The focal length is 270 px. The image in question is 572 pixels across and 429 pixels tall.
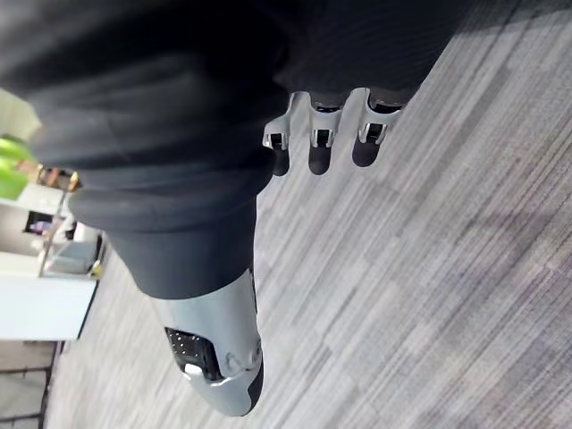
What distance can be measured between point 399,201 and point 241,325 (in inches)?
26.46

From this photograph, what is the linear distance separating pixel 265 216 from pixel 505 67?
0.826 m

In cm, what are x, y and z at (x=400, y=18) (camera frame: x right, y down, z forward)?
(2.3, -3.8, 4.9)

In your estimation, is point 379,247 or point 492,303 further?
point 379,247

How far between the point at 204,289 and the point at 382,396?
685 millimetres

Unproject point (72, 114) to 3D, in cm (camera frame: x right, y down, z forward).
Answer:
(-3.2, -1.7, 4.1)

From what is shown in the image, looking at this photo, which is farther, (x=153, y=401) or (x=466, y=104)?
(x=153, y=401)

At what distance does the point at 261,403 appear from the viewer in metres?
0.876

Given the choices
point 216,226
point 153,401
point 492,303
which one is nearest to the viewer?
point 216,226

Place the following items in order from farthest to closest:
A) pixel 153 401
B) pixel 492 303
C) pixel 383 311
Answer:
1. pixel 153 401
2. pixel 383 311
3. pixel 492 303

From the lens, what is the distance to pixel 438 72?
0.674m

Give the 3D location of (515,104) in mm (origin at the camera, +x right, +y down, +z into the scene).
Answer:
(472, -240, 528)

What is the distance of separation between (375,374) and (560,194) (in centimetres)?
49.9

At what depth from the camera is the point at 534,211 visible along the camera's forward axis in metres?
0.468

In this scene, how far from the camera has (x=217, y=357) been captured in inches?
3.60

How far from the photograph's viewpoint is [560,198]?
0.444m

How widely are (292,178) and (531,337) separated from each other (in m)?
0.792

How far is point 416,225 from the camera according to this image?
62.1 cm

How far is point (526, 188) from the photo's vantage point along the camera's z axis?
1.587ft

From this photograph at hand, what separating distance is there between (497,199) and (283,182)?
70.2 cm

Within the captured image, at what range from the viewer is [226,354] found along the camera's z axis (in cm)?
9.1

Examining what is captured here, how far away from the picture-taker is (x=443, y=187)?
597mm

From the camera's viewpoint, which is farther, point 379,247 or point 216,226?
point 379,247
